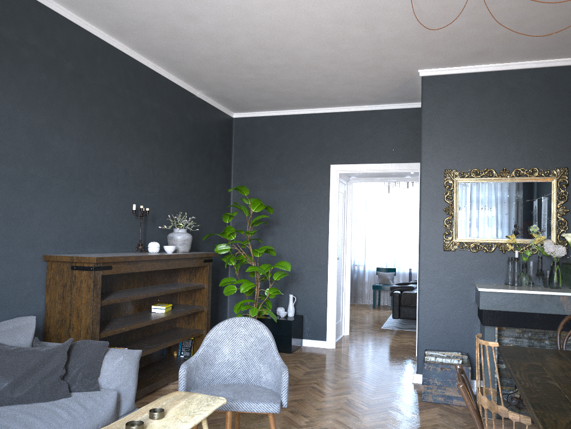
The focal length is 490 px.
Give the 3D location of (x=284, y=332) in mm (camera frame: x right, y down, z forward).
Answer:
(-16, 1286, 5777)

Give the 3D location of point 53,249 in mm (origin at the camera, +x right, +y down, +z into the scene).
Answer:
(-1707, 202, 3634)

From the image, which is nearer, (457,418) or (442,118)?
(457,418)

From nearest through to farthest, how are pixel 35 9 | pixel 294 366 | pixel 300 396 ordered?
pixel 35 9 → pixel 300 396 → pixel 294 366

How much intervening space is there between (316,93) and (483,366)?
391 centimetres

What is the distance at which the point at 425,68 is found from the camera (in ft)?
15.6

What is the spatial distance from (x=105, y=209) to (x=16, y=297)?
1.09 metres

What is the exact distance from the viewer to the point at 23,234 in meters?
3.37

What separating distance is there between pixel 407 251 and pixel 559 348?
24.1 feet

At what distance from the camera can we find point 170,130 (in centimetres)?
516

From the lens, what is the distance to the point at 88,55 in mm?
3961

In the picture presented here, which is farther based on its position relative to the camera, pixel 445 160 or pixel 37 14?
pixel 445 160

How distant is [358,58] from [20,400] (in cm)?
373

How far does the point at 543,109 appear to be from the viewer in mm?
4478

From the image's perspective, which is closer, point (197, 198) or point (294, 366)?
point (294, 366)

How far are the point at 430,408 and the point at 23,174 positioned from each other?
139 inches

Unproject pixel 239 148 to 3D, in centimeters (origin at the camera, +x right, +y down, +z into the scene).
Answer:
(-62, -98, 663)

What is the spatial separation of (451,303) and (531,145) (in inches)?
63.5

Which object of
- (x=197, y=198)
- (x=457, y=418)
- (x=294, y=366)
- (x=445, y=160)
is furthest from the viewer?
(x=197, y=198)

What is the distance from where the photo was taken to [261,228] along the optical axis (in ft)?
21.3

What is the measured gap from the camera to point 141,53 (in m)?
4.55

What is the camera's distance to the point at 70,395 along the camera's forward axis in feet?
9.01

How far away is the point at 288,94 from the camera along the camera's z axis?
5.70 m
